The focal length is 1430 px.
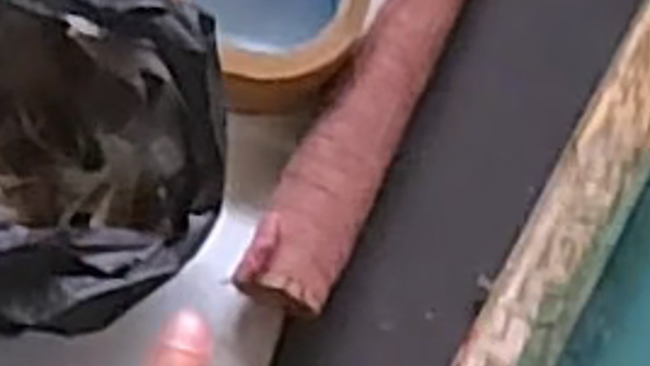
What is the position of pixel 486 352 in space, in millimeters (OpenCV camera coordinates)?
(68, 72, 626)

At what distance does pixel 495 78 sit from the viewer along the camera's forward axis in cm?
69.2

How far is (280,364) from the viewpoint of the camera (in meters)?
0.65

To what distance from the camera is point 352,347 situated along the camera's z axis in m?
0.65

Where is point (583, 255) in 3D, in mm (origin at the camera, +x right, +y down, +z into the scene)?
(112, 31, 647)

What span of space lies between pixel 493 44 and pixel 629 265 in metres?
0.12

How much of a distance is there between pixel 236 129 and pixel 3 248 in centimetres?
17.4

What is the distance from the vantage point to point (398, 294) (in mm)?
660

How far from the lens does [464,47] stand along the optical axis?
2.282 feet

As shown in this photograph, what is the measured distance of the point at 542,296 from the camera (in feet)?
2.10

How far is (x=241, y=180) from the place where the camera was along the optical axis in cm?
66.2

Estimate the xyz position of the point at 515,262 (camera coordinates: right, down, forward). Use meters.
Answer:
(0.083, 0.035, 0.646)

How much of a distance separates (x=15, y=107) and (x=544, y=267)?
0.24 metres

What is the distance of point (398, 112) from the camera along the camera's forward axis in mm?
663

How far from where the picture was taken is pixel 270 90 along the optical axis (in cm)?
66.3

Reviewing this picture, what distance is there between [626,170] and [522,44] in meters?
0.08
